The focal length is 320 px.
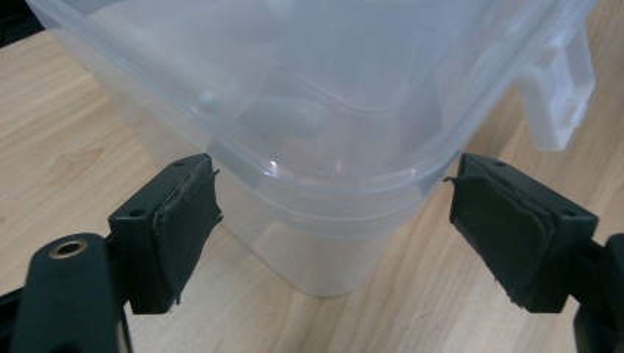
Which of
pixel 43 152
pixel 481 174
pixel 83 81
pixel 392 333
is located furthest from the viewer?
pixel 83 81

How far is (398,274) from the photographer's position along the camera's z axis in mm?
174

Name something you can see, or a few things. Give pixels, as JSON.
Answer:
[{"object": "latch", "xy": [559, 96]}]

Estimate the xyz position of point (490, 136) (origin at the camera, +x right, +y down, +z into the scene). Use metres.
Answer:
(0.130, -0.030, 0.231)

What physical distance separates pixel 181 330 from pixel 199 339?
10 mm

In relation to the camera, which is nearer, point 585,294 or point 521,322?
point 585,294

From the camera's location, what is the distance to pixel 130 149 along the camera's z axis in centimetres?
22.3

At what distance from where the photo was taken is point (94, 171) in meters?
0.212

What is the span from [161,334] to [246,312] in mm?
42

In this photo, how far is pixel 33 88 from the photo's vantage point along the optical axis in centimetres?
25.9

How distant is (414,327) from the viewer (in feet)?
0.520

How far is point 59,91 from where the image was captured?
0.257 m

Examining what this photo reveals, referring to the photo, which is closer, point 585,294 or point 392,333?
point 585,294

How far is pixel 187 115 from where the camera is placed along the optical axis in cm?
10.3

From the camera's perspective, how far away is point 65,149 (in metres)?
0.223

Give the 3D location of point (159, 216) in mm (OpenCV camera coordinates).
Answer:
(-34, 9, 71)

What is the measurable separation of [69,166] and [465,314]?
0.259m
